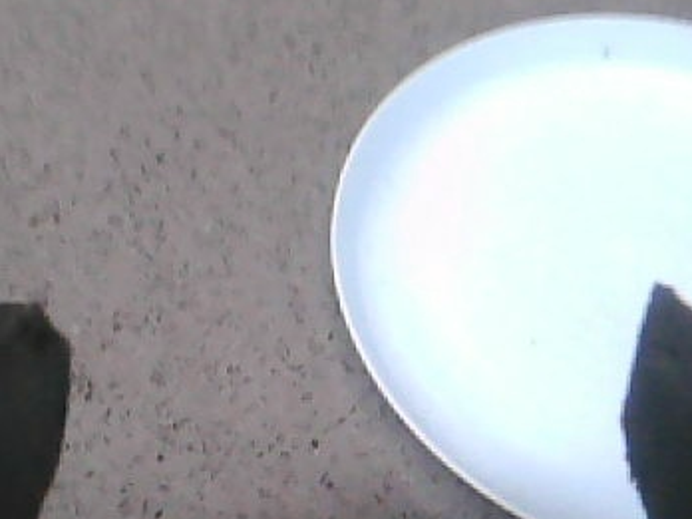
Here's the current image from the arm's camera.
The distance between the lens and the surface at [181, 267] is 30 centimeters.
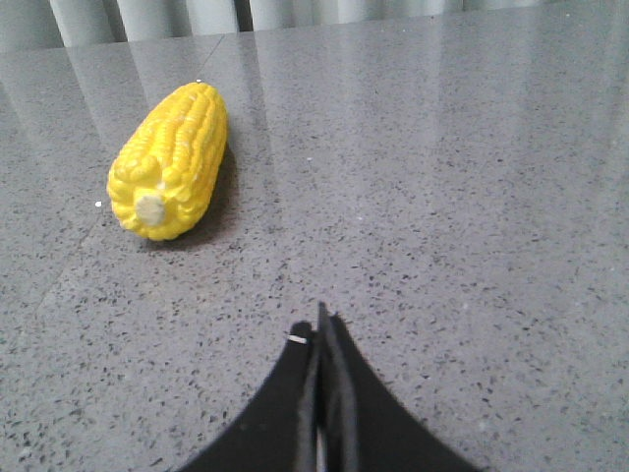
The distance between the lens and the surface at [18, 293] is 23 centimeters.
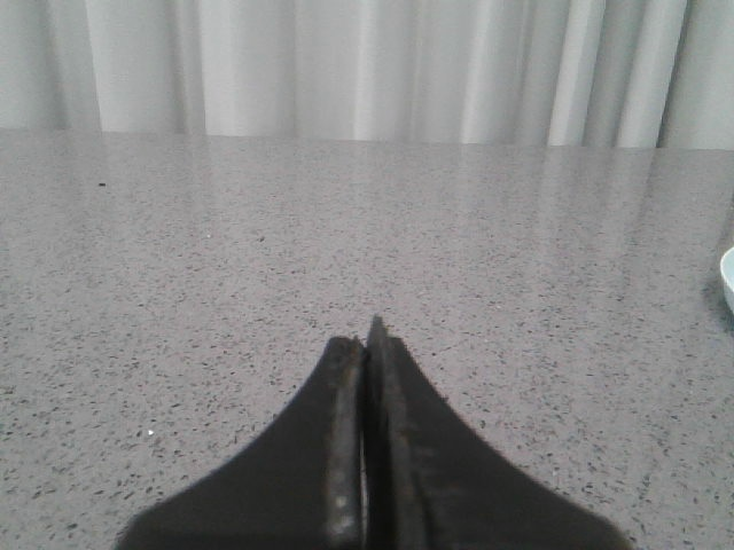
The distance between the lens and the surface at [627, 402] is 24 centimeters.
